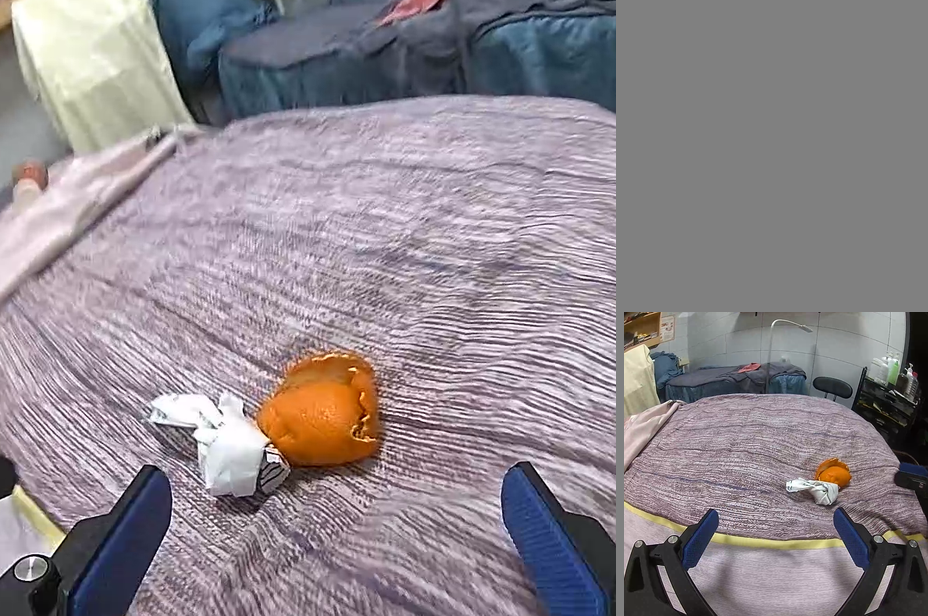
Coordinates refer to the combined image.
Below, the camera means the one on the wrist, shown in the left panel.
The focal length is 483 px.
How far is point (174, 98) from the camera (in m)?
1.357
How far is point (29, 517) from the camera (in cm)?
19.2
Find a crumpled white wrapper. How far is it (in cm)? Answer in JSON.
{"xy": [224, 438], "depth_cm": 21.5}
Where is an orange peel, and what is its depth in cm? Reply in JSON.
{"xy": [326, 419], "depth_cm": 21.4}
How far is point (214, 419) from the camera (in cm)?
23.9
